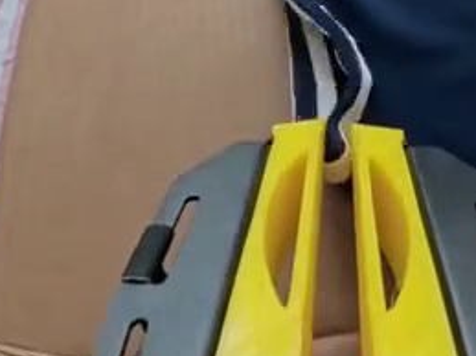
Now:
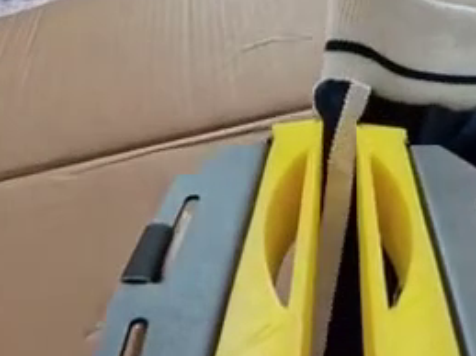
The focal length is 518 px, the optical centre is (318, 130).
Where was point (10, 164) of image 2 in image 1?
out of view
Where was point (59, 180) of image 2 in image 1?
out of view
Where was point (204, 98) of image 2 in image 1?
out of view
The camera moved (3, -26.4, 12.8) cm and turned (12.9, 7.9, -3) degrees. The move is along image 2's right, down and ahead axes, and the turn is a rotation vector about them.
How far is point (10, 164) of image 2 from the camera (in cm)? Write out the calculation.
In image 1: out of view, so can't triangulate
Estimated depth: about 41.8 cm
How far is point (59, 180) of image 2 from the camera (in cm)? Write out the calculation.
In image 1: out of view, so can't triangulate
Estimated depth: about 39.9 cm
